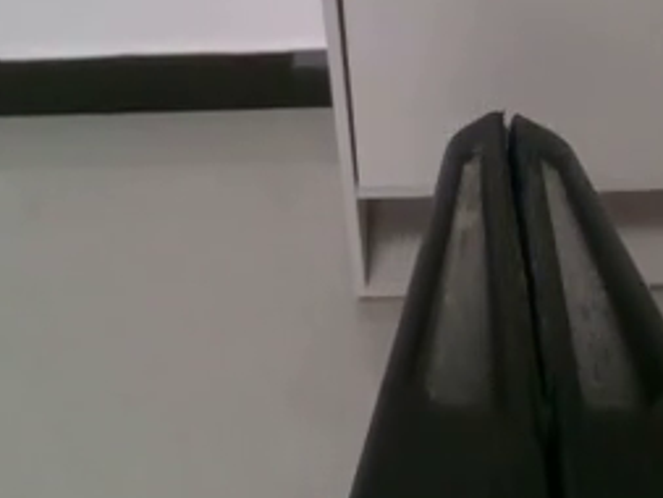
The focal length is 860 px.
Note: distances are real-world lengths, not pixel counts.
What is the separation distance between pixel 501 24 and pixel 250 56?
41.3 centimetres

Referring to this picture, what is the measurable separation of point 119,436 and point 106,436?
1.1 cm

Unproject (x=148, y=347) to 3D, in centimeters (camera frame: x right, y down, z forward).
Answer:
(-16.1, 8.6, 79.2)

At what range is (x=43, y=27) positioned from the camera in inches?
35.76

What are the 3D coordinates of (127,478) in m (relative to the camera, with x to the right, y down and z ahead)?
(-0.161, 0.182, 0.718)

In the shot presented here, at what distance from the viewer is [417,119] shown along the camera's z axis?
62.1 cm

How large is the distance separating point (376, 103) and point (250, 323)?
276 mm

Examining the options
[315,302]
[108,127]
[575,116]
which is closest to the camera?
[575,116]

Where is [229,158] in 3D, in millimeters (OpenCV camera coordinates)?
(-106, -97, 915)

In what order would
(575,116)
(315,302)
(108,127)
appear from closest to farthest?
(575,116), (315,302), (108,127)

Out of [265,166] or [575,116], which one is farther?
[265,166]

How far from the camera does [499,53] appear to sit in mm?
575

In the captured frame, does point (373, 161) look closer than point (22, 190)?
Yes

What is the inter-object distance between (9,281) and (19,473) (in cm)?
19.9

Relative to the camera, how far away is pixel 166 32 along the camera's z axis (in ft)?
2.974

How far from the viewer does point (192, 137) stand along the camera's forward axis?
36.83 inches

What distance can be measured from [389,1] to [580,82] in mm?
156

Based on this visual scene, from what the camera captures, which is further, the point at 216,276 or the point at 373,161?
the point at 216,276

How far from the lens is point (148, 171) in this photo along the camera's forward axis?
3.001 ft

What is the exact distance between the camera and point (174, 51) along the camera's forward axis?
36.29 inches

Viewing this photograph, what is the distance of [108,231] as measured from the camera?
874 millimetres

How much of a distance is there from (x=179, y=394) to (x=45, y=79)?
398mm

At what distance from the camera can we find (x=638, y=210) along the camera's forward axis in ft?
2.647
